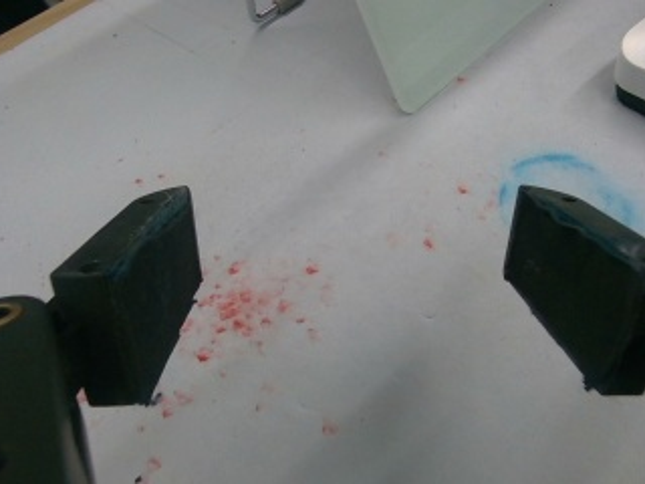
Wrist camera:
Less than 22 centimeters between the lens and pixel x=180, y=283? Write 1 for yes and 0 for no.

1

